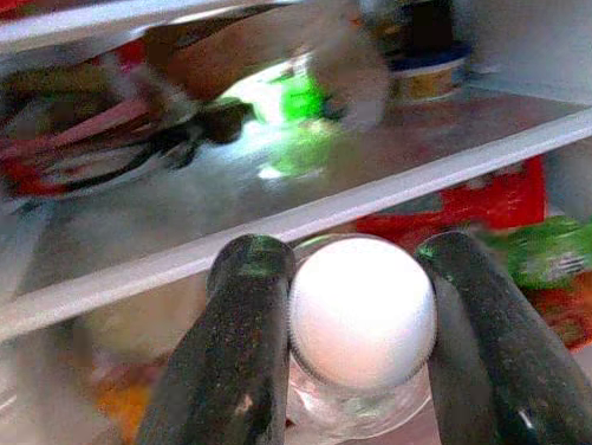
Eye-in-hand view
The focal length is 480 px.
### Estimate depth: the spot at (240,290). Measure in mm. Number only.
78

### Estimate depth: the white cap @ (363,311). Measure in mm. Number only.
80

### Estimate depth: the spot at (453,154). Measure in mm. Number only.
390

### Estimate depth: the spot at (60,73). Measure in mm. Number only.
518

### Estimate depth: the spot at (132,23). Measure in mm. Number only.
246

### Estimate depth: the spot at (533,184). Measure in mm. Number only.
423

